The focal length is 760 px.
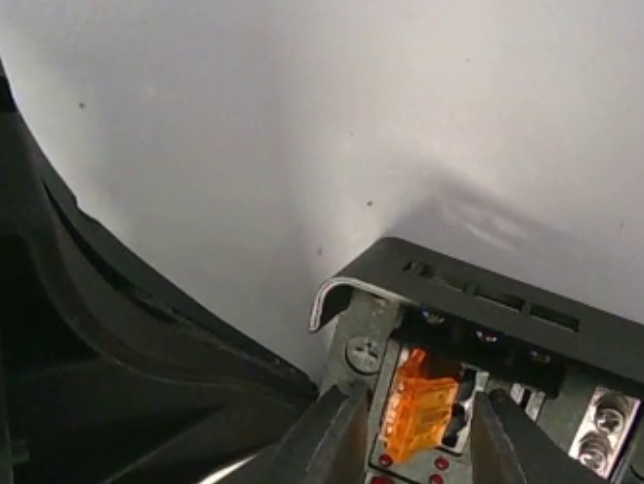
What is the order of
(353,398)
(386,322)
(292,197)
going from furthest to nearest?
(292,197) → (386,322) → (353,398)

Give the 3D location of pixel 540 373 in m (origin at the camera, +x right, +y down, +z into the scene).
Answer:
(0.044, 0.026, 0.146)

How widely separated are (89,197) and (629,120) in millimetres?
140

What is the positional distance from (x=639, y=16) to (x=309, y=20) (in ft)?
0.23

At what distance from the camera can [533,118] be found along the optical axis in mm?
161

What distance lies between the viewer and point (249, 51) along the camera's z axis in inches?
7.19

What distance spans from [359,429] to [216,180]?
8.3 cm

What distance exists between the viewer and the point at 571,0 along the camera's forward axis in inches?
5.99

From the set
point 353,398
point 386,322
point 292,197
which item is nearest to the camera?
point 353,398

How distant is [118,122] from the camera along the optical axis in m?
0.20

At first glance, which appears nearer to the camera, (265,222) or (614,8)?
(614,8)

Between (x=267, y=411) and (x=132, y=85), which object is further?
(x=132, y=85)

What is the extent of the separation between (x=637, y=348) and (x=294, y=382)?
77 mm

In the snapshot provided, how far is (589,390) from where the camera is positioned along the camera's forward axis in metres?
0.14

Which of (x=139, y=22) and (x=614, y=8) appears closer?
(x=614, y=8)

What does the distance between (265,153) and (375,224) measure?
3.2cm

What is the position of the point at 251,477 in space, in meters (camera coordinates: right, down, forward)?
(-0.009, 0.030, 0.096)

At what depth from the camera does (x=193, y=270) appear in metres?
0.21

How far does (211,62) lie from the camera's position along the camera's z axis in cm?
18.7

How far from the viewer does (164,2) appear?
188 millimetres

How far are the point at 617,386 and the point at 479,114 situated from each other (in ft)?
0.22

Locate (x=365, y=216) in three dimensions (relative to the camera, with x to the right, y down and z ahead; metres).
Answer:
(0.011, -0.006, 0.183)

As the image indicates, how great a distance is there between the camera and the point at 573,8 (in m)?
0.15
